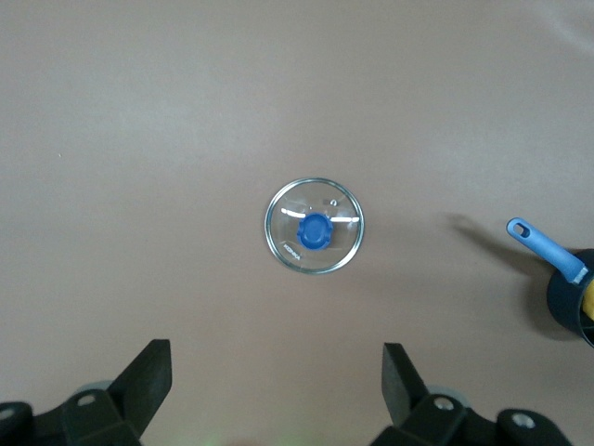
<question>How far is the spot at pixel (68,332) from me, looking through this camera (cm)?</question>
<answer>The camera is 66.9 cm from the spot at pixel (68,332).</answer>
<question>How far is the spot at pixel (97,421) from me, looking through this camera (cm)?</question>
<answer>The camera is 9.6 cm from the spot at pixel (97,421).</answer>
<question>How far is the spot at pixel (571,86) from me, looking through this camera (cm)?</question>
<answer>The camera is 60.4 cm from the spot at pixel (571,86).</answer>
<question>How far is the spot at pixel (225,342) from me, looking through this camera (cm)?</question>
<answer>The camera is 67.2 cm from the spot at pixel (225,342).</answer>
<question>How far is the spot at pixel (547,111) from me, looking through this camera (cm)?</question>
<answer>The camera is 61.0 cm from the spot at pixel (547,111).</answer>
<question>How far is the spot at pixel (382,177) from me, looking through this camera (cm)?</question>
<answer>The camera is 62.6 cm from the spot at pixel (382,177).</answer>
